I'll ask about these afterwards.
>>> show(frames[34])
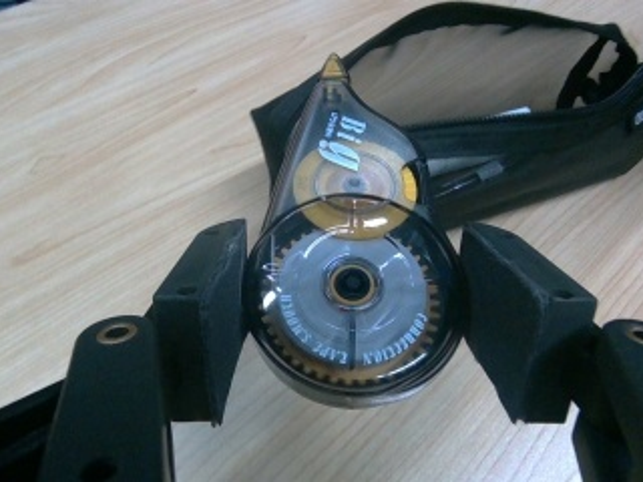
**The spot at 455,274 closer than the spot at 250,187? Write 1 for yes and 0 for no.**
1

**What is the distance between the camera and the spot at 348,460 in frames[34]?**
16.4 cm.

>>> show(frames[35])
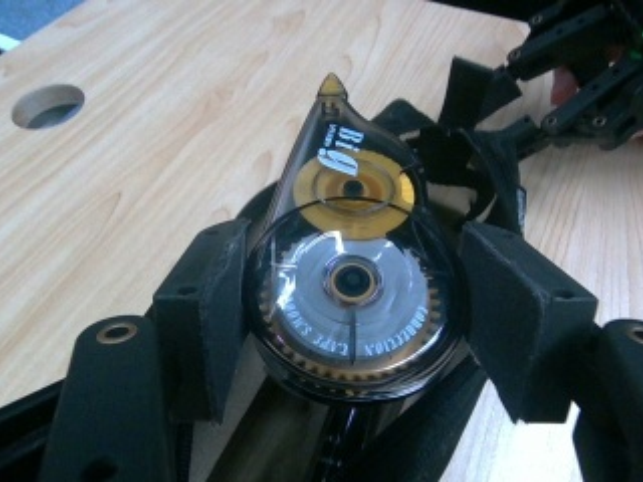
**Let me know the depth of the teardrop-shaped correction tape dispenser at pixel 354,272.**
8.8 cm.

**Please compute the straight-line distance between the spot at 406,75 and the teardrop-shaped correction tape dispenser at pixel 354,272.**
26.9 cm.

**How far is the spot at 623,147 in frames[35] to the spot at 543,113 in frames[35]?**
5.3 cm.

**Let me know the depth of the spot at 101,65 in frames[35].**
33.1 cm.

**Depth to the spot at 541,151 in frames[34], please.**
19.5 cm.

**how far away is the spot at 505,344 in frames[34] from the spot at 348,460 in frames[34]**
11.0 cm.

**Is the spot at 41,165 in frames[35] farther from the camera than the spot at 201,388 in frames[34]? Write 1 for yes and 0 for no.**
1

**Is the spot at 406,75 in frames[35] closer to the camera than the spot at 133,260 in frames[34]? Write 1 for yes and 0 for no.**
0

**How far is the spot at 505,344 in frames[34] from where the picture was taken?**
7.8 cm.

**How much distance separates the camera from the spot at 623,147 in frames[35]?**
27.2 cm.

